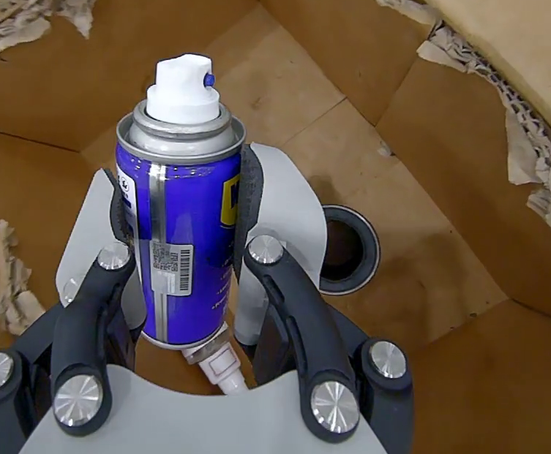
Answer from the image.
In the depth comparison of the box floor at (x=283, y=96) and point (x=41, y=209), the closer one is point (x=41, y=209).
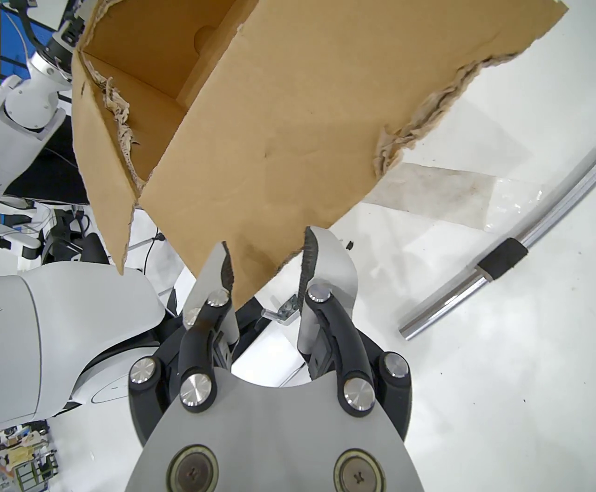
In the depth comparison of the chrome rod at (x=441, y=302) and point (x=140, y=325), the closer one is the chrome rod at (x=441, y=302).
